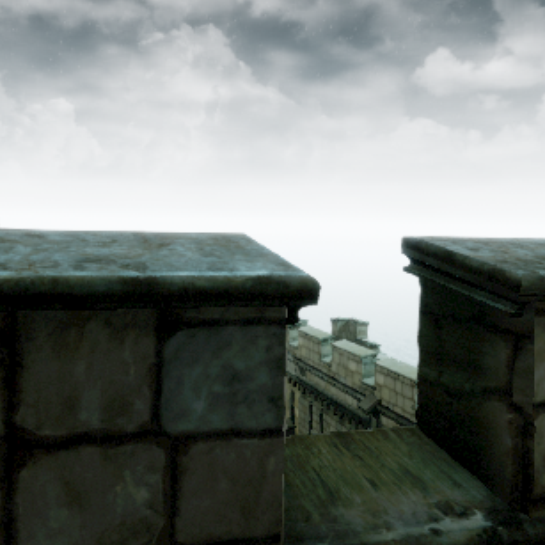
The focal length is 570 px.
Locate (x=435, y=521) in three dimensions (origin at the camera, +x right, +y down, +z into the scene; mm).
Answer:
(523, 813, 2055)

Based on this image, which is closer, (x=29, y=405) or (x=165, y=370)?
(x=29, y=405)

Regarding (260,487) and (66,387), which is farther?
(260,487)

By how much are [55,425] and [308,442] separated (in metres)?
1.19

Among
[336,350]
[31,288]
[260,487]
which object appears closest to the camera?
[31,288]

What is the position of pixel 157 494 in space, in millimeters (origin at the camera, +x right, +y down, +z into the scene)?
(-334, 612, 1621)

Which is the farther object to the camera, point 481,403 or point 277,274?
point 481,403

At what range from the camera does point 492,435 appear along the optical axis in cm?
225

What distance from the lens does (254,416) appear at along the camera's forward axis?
172 centimetres

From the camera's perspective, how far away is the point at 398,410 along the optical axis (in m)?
18.5

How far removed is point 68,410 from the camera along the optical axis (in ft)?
4.93

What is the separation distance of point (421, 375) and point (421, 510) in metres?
0.66

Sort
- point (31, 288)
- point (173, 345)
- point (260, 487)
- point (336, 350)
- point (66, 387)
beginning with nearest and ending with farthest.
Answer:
point (31, 288)
point (66, 387)
point (173, 345)
point (260, 487)
point (336, 350)

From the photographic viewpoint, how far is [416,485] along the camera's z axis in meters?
2.23

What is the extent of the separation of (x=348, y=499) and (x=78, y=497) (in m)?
0.97

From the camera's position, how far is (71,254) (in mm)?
1676

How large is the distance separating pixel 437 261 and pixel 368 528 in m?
1.03

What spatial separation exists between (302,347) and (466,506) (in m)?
22.6

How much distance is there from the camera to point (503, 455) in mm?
2210

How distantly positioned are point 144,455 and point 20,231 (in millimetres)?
897

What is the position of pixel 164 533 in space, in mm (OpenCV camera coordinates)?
(-317, 727, 1647)

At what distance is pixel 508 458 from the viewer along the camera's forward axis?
2.19m

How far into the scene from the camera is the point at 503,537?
205cm
